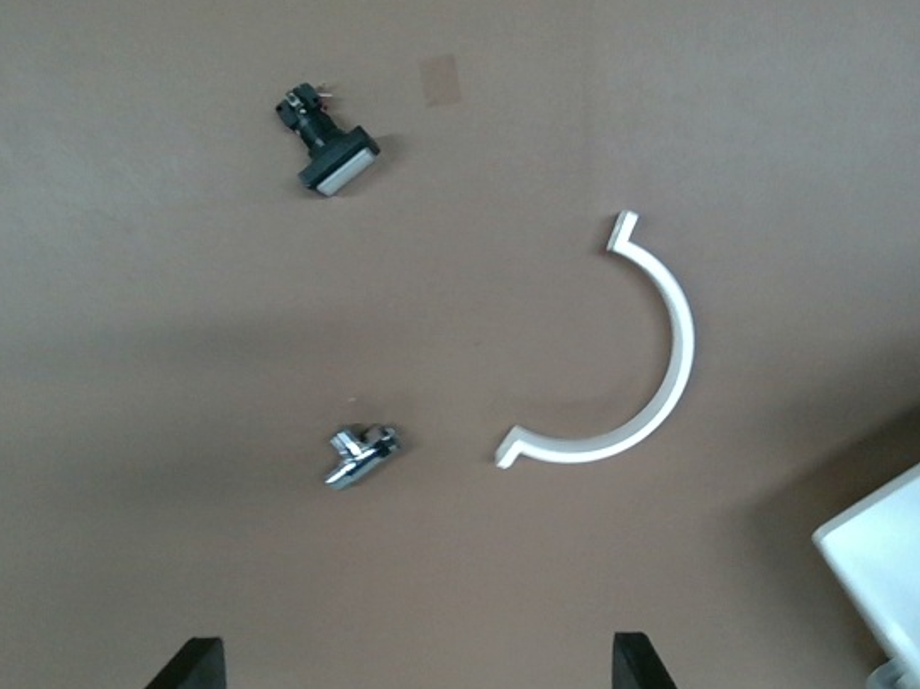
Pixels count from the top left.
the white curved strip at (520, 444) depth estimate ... 47.7cm
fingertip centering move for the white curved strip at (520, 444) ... 5.1cm right, 0.4cm up
